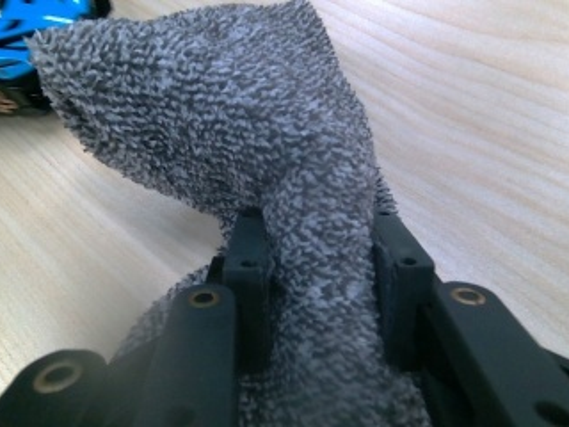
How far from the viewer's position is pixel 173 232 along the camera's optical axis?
0.130m

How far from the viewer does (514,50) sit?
0.479 feet

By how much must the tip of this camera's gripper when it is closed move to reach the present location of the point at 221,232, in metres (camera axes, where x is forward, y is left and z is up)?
(0.002, 0.026, 0.001)

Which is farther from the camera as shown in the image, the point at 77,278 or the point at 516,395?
the point at 77,278

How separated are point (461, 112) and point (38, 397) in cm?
14.2

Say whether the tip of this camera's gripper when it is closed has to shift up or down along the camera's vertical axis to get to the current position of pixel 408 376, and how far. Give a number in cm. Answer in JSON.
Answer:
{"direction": "down", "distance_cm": 2.4}

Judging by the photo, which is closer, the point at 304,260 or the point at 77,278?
the point at 304,260

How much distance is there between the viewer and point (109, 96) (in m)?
0.085

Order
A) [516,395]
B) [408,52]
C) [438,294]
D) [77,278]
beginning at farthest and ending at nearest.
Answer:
[408,52], [77,278], [438,294], [516,395]

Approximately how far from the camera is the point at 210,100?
0.082 meters

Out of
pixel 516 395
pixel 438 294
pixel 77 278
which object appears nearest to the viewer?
pixel 516 395

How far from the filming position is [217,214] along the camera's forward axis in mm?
100

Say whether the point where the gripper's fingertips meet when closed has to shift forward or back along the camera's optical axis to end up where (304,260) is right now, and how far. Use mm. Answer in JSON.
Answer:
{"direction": "back", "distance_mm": 36}

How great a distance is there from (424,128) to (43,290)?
14.1cm

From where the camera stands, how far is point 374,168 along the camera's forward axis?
0.092 m

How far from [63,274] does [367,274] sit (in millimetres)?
104

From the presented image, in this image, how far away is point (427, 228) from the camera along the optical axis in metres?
0.122

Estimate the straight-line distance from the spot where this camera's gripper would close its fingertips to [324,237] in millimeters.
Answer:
35

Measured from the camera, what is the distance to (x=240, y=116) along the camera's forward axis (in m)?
0.082

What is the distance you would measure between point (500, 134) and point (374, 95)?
1.79 inches

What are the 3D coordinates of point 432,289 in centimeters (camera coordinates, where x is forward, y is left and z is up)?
(7.2, -2.7, -1.4)

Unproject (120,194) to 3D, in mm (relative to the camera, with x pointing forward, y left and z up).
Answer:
(138, 59, 7)

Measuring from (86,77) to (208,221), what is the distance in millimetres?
59

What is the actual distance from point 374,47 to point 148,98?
0.104 metres

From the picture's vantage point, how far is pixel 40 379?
5.3 cm

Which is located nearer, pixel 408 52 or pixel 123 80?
pixel 123 80

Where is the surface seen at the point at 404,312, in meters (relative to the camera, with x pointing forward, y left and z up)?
(0.072, -0.022, -0.018)
